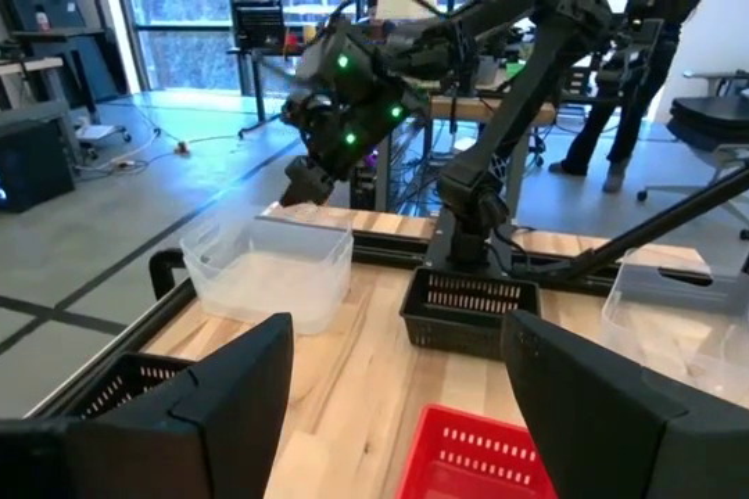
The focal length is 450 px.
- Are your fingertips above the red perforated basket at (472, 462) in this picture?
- yes
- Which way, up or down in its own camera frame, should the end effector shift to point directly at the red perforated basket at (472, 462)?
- down
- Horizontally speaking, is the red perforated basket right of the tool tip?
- yes
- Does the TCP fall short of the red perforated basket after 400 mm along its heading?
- no
